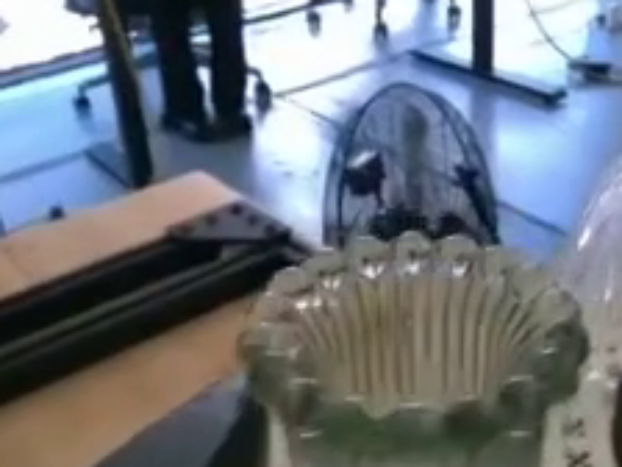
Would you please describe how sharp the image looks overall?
Soft and somewhat blurry
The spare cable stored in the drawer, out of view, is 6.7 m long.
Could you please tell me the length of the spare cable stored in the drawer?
6.7 m
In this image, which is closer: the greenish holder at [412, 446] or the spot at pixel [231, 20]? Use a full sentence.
Looking at the greenish holder at [412, 446] and the spot at pixel [231, 20], what sits nearer the lens is the greenish holder at [412, 446].
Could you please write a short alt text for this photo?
Ribbed, scalloped-rim container in a workspace
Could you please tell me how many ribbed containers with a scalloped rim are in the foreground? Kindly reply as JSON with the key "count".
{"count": 1}
